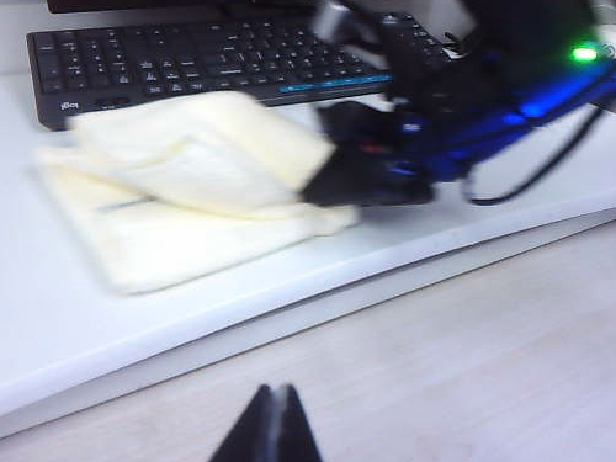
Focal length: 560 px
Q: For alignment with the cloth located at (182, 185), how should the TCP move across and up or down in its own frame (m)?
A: Left by 0.086 m / down by 0.093 m.
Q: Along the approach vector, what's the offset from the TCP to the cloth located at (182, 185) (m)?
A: 0.230 m.
